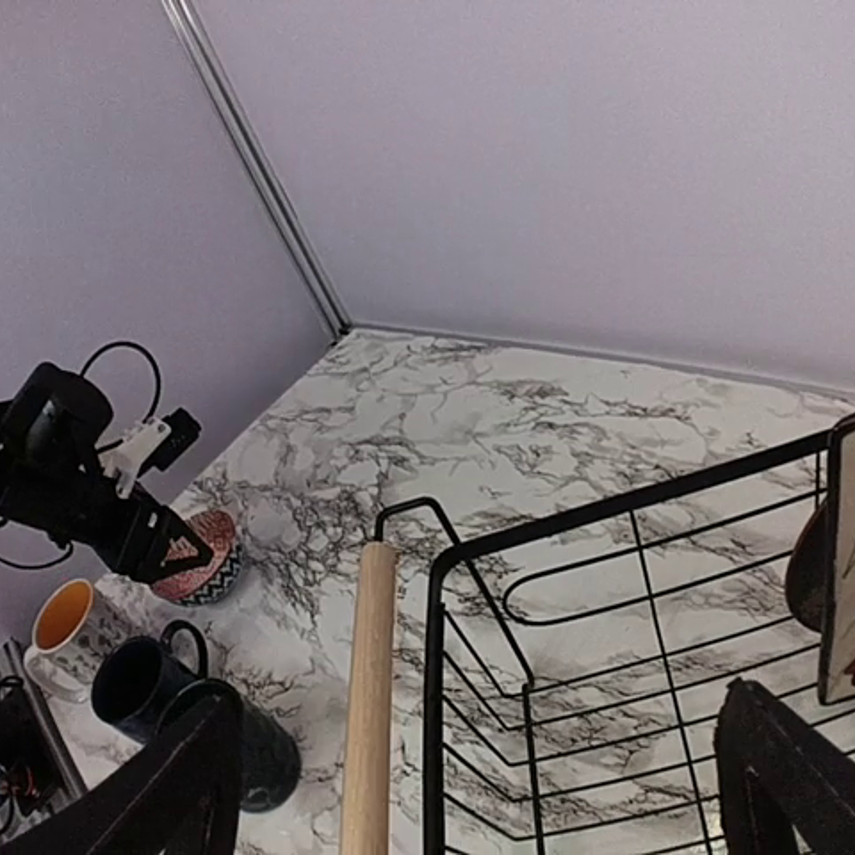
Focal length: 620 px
The wooden handle: nearer than 3 inches to the end effector's fingertips?
a. Yes b. No
Answer: b. No
